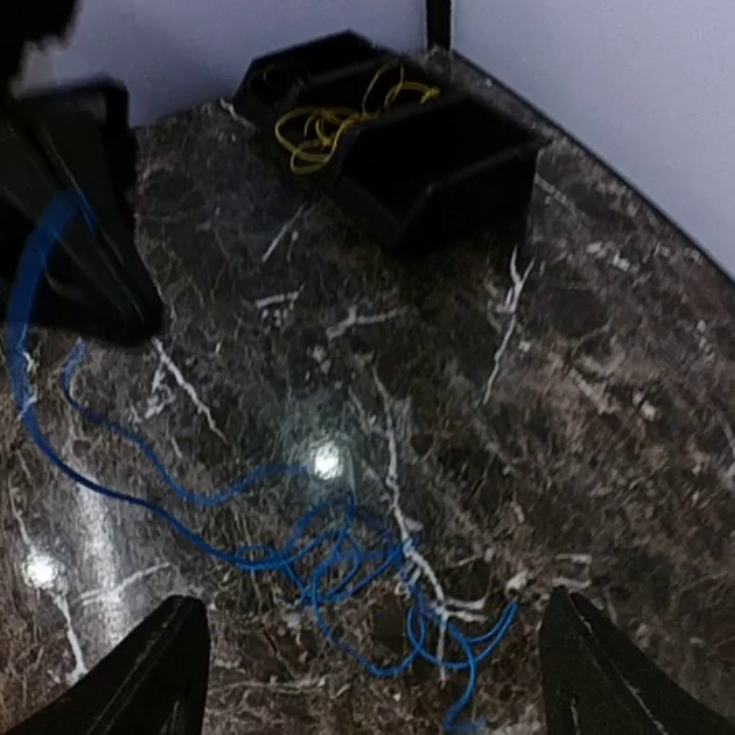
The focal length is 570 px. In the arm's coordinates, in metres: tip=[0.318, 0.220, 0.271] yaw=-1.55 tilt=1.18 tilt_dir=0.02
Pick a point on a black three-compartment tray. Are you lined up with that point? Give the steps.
Black three-compartment tray: pixel (426, 191)
Going straight down, the gripper lands at: (373, 717)
Error right in the image: about 0.040 m
Error up in the image: about 0.357 m
Image right, in the arm's axes = (cos(yaw), sin(yaw)) = (cos(-1.55), sin(-1.55)) = (0.021, -1.000)
Image up, in the arm's axes = (-sin(yaw), cos(yaw)) = (1.000, 0.021)
Move = error right * image right + error up * image up = 0.040 * (0.021, -1.000) + 0.357 * (1.000, 0.021) = (0.358, -0.033) m
New position = tip + move = (0.318, 0.220) + (0.358, -0.033) = (0.676, 0.187) m
Distance to move = sqrt(0.358^2 + (-0.033)^2) = 0.360 m
Lined up (within 0.02 m)? 0.360 >= 0.02, so no
